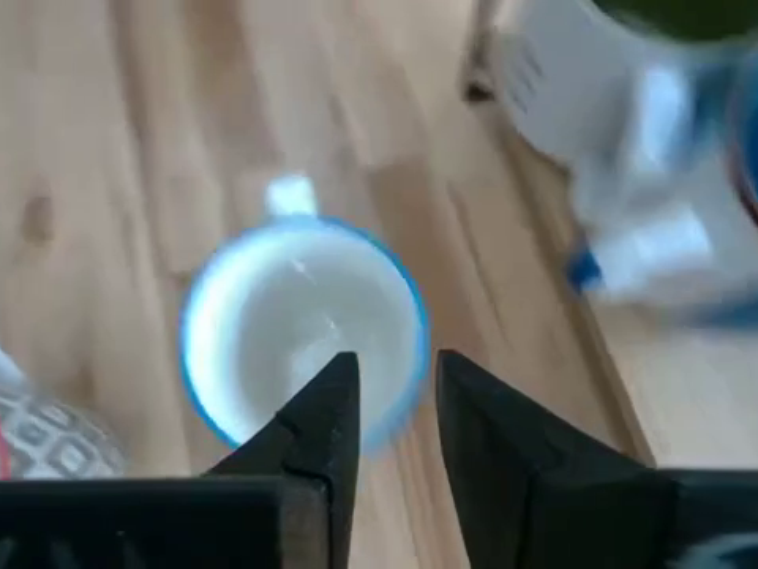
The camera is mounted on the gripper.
Query: 15 cm forward along the gripper axis — would that still leave it short of the blue-rimmed mug located at 302,294? Answer yes or no.
Result: no
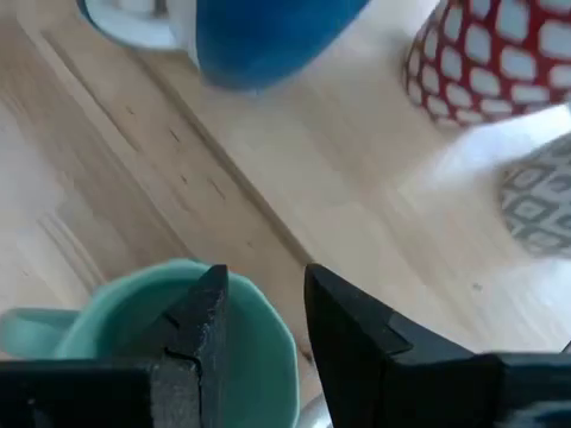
Query: 3 cm forward along the gripper axis — would that still leave it short of the blue mug located at 251,41? Answer yes or no.
Result: yes
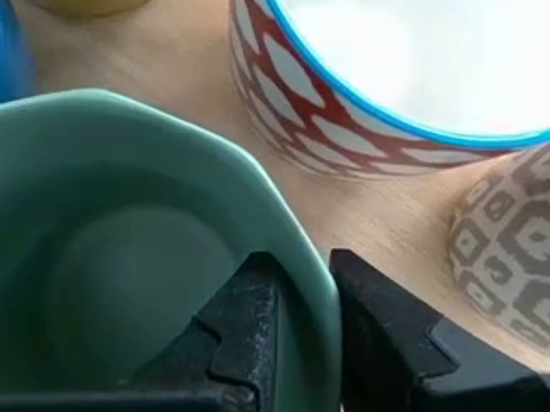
Query: 3.8 cm forward along the gripper axis — would that still leave it short of the teal mug located at 24,257? Answer yes or no.
Result: no
